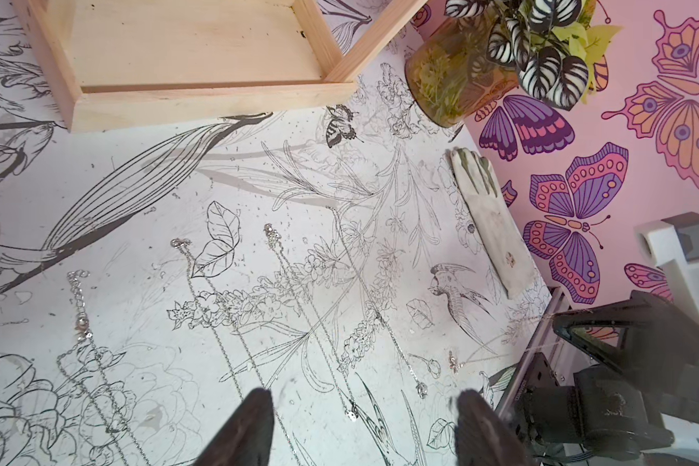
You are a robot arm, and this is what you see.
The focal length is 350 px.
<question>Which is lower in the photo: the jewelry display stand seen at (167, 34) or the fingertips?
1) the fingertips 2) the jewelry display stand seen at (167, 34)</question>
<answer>1)</answer>
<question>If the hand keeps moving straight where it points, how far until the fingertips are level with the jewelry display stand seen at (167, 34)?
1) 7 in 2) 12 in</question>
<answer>2)</answer>
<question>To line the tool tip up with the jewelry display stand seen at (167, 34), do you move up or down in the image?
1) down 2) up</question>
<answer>2)</answer>
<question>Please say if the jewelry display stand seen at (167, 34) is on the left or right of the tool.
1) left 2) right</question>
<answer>1)</answer>
